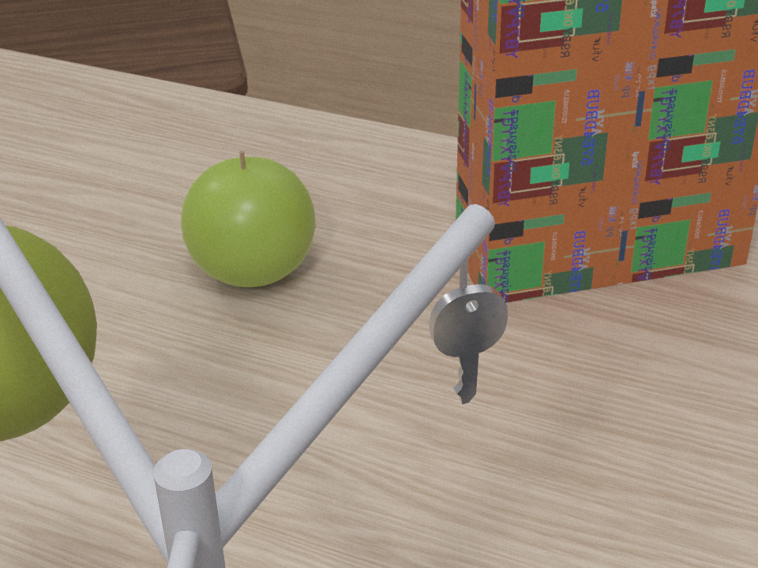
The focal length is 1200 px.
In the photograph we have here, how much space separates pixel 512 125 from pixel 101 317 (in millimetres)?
246

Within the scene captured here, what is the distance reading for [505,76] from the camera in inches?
22.77

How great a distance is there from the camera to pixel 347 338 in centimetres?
63.8

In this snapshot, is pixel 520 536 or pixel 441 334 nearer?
pixel 441 334

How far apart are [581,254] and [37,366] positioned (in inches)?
14.74

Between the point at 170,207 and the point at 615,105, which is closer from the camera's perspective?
the point at 615,105

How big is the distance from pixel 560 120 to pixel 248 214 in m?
0.168

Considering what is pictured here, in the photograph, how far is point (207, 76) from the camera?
1.405 metres

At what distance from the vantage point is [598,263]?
660 millimetres

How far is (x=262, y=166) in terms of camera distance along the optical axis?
653 millimetres

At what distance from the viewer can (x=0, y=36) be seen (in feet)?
4.939

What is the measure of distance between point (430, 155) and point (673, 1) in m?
0.247

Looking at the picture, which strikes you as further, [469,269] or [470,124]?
[469,269]

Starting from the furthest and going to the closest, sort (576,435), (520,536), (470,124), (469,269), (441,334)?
(469,269), (470,124), (576,435), (520,536), (441,334)

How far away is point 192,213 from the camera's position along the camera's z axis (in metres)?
0.645

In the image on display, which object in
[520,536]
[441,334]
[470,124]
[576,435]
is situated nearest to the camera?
[441,334]

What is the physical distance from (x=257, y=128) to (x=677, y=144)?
0.314m

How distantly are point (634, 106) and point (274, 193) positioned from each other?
0.629ft

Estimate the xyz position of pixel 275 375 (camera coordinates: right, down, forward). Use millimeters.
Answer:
(-53, 47, 615)

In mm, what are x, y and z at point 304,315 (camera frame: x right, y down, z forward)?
(-41, 17, 655)

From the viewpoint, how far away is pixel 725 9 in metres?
0.585

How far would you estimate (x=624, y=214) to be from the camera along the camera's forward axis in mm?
644

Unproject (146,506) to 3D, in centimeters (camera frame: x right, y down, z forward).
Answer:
(-5.4, 5.1, 27.8)
